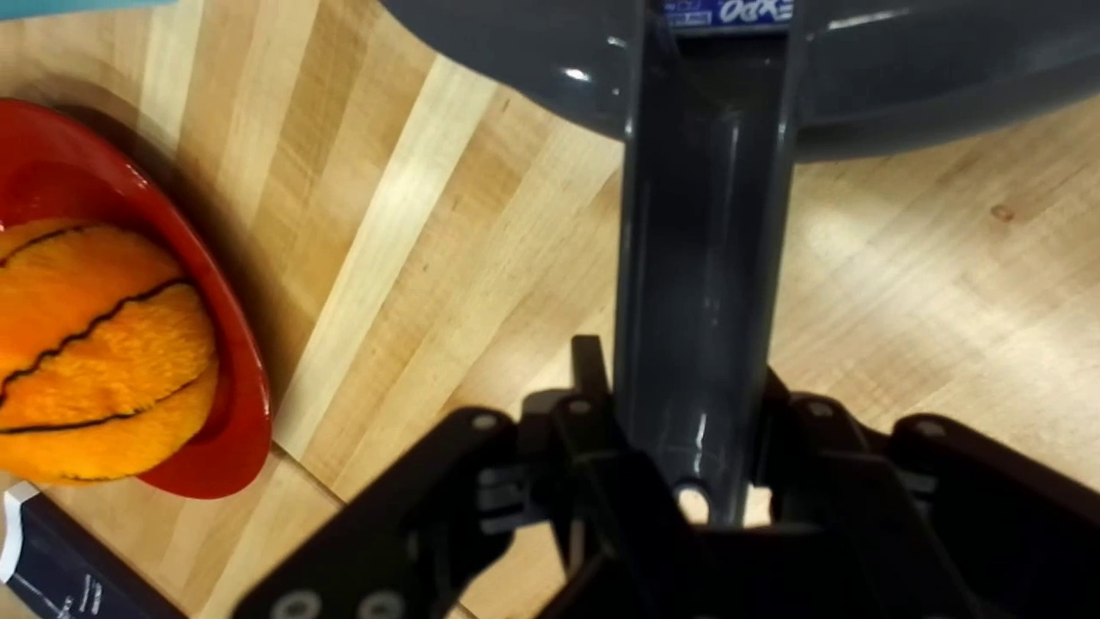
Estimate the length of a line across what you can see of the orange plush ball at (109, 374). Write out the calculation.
Actual size: about 12.5 cm
Endpoints: (109, 226), (109, 479)
Size in pixels = 479 - 226 = 253 px
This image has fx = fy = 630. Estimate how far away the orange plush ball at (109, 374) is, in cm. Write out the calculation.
Depth = focal length * actual size / size in pixels = 630 * 12.5 / 253 = 31.1 cm
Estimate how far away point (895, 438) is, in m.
0.123
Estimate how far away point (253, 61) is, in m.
0.273
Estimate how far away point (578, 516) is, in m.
0.097
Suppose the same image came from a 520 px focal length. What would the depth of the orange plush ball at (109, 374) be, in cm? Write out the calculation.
Depth = focal length * actual size / size in pixels = 520 * 12.5 / 253 = 25.7 cm
